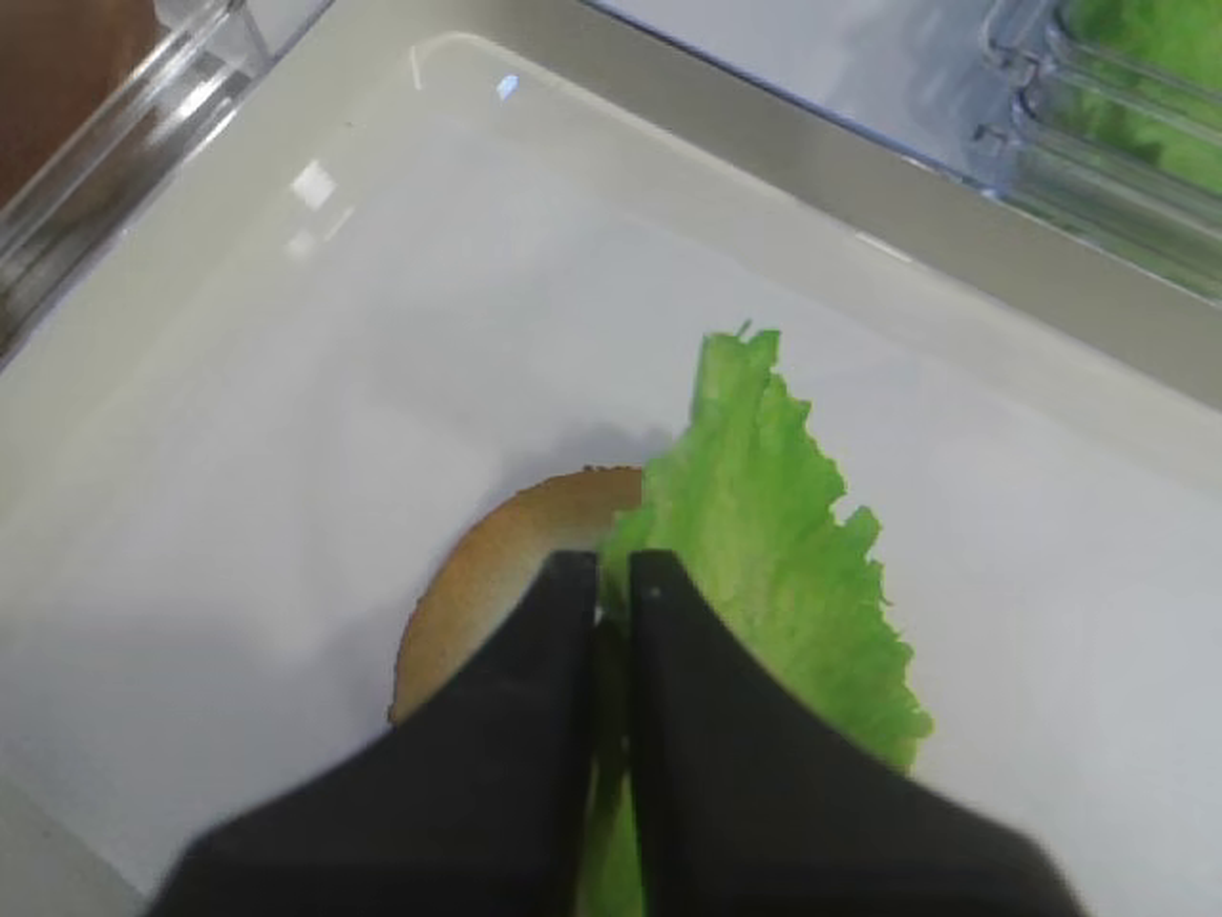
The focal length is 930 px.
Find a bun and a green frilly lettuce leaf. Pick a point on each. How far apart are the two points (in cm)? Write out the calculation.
Bun: pixel (501, 570), depth ≈ 20.5 cm
Green frilly lettuce leaf: pixel (774, 554), depth ≈ 14.6 cm
Difference across the image ≈ 5.1 cm
Depth difference = 20.5 − 14.6 = 5.9 cm
Total distance = √(difference across the image² + depth difference²) = √(5.1² + 5.9²) = 7.8 cm
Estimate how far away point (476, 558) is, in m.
0.206
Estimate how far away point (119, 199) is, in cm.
24.0
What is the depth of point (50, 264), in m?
0.236
